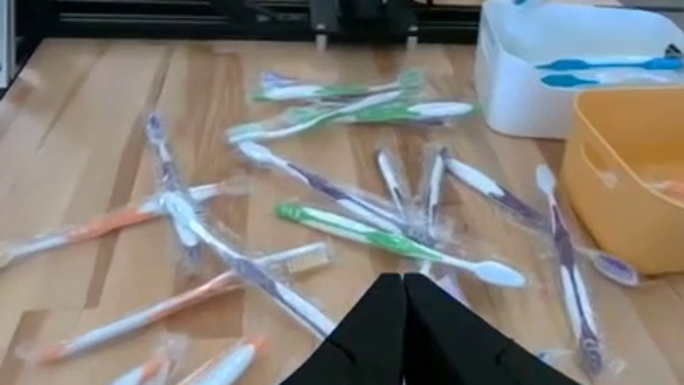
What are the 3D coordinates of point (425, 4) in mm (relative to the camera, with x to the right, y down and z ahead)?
(106, -239, 683)

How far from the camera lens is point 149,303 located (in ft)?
1.109

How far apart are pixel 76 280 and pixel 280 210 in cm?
14.5

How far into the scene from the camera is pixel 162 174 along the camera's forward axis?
1.405 ft

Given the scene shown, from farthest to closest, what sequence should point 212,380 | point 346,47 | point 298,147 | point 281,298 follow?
point 346,47, point 298,147, point 281,298, point 212,380

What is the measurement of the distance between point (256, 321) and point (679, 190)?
0.325m

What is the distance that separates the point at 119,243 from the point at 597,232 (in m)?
0.344

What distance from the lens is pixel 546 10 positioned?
1.850ft

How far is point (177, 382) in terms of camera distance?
0.980ft

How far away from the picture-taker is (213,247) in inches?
13.74

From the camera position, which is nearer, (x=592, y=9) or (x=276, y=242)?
(x=276, y=242)

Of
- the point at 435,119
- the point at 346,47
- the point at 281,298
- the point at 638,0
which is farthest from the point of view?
the point at 638,0

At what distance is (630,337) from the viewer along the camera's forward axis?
0.340 metres

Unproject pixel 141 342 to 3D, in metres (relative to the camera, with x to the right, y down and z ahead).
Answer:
(-0.118, 0.089, 0.316)

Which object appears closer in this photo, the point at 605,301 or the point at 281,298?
the point at 281,298

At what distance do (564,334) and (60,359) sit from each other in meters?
0.305

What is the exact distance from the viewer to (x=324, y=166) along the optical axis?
45.5 cm

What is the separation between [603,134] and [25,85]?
21.12 inches

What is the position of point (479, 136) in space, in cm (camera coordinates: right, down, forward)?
(13.0, -5.3, 50.5)

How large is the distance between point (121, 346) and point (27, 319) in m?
0.063

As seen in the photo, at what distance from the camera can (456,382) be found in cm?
6.7

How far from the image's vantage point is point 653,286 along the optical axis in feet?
1.227

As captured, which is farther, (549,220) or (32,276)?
(549,220)
